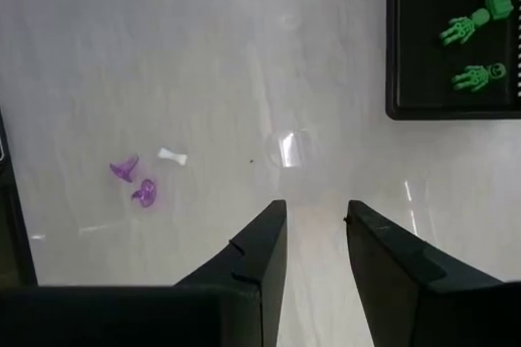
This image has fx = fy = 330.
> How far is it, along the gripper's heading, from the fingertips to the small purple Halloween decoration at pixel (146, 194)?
The small purple Halloween decoration at pixel (146, 194): 161mm.
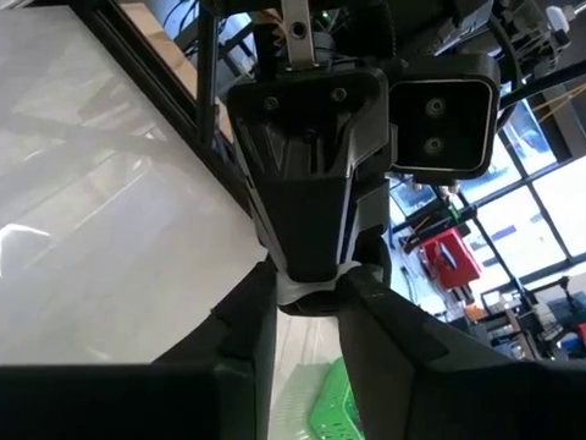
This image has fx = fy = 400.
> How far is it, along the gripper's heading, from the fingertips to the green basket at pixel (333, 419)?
The green basket at pixel (333, 419): 234mm.
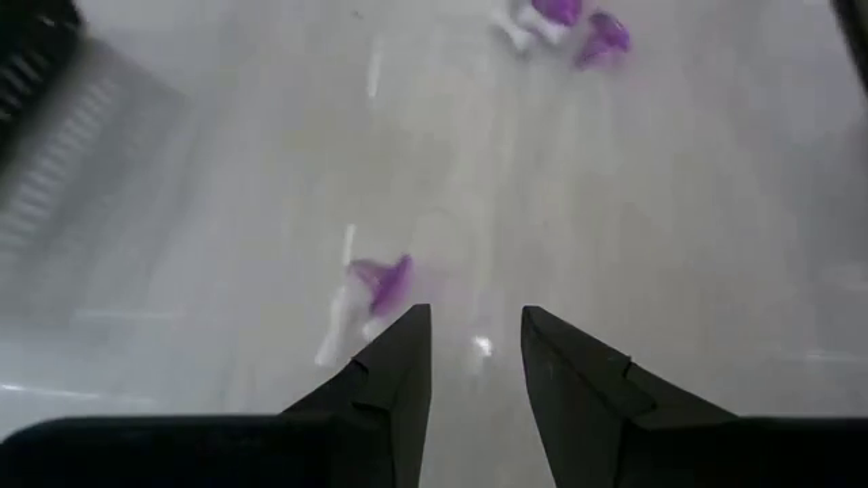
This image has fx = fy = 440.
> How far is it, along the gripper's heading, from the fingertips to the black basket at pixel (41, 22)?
The black basket at pixel (41, 22): 95mm.
